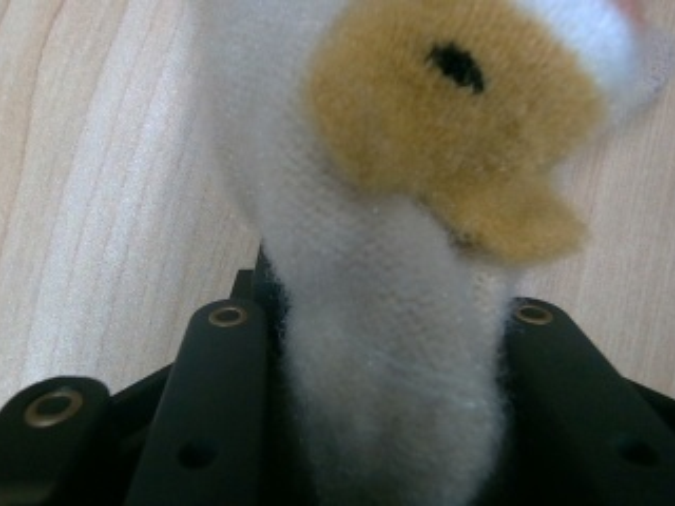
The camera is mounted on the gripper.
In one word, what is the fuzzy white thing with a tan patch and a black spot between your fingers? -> Toy
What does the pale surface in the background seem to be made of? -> Light-coloured wood
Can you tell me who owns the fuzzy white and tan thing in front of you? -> I can't tell who owns it from what I see.
Can you measure the surface at <427, 266> to the surface at <452, 418> in millimeters? -> 22 mm
How far is the toy at pixel <393, 357> from me, looking through this camera in millimeters? -> 67 mm
Compute the norm of the vector from the surface at <387, 188> to the toy at pixel <393, 357>. Use millimeters. -> 25 mm
